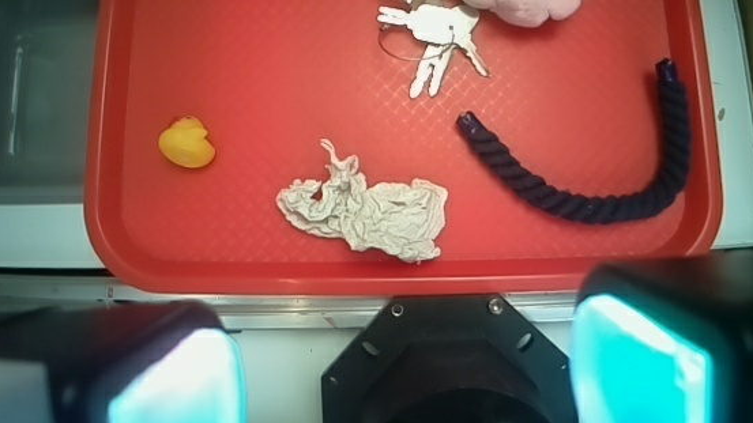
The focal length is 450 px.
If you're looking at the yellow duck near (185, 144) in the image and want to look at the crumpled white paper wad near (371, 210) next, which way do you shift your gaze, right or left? Right
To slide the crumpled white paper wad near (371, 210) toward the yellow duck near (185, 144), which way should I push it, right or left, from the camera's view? Left
